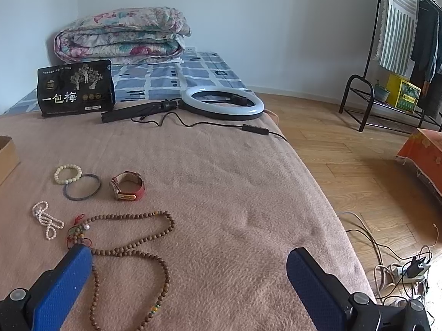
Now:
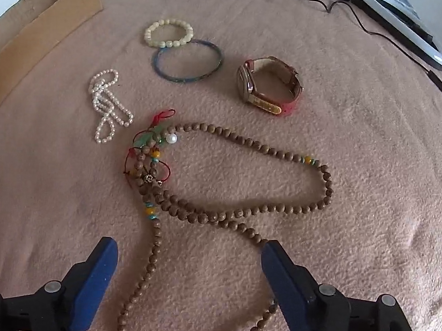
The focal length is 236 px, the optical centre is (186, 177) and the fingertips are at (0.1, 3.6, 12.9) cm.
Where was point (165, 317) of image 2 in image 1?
[114, 307]
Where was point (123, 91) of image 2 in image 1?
[53, 212]
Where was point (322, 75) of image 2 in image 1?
[156, 169]
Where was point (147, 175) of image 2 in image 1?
[80, 244]
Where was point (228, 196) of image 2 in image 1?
[122, 242]
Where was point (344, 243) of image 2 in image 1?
[192, 240]
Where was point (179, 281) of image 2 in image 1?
[114, 286]
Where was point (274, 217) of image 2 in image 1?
[149, 244]
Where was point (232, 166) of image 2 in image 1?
[119, 229]
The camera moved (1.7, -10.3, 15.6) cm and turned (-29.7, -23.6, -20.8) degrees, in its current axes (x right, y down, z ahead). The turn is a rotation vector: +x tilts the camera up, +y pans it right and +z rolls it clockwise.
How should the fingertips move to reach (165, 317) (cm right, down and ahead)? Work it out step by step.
In image 1: (114, 307)
Lens distortion: significant, but it mostly cancels in the depth
With the camera's turn undone = (114, 307) rotated by (29.7, 23.6, 20.8) degrees = (201, 160)
Parallax in y = 160 − 317 = -157 px
Pixels from centre = 160 − 177 = -17 px
Depth = (focal length × move down − pixels from centre × move ahead) / parallax = (236 × (-10.3) − (-17) × 15.6) / (-157) = (-2430.8 − (-265.2)) / (-157) = -2165.6 / (-157) = 13.8 cm
Right of the camera ≈ -1.4 cm
Down from the camera ≈ 9.4 cm
From the fingertips = (right, down, depth) − fingertips = (-1.4, 9.4, 13.8) − (0.1, 3.6, 12.9) = (-1.5, 5.8, 0.9) cm
If I closed now, would that point be between the fingertips? no
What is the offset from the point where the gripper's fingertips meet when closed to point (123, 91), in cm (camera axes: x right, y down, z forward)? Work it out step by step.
In image 1: (53, 212)
Lens distortion: too large to triangulate
Depth ≈ 21.2 cm
Right of the camera ≈ -6.1 cm
Down from the camera ≈ -8.3 cm
From the fingertips = (right, down, depth) − fingertips = (-6.1, -8.3, 21.2) − (0.1, 3.6, 12.9) = (-6.2, -11.9, 8.3) cm
If I closed now, would that point be between the fingertips? no
